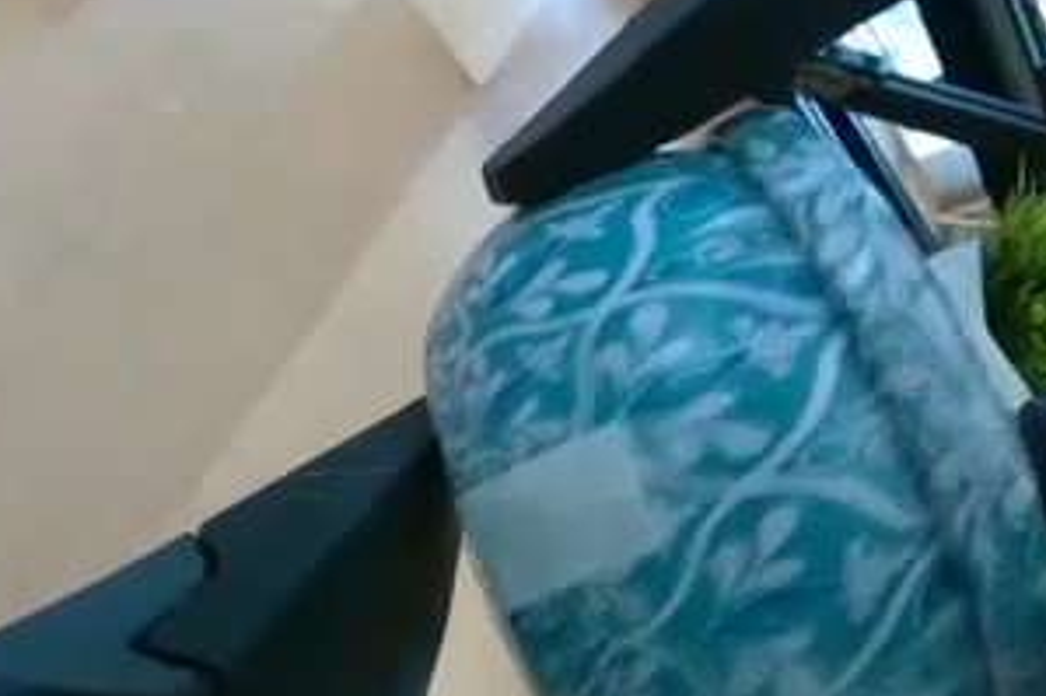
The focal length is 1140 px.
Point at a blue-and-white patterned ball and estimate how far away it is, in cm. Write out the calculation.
Pixel: (736, 459)
Opposite edges: (497, 604), (996, 392)
Apparent span = √((996 - 497)² + (604 - 392)²) = 542 px
True span ≈ 4.1 cm
Distance from the camera = focal length × true span / apparent span = 1140 × 4.1 / 542 = 8.6 cm
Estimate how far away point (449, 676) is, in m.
0.288
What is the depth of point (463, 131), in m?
0.371
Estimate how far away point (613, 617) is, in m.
0.082
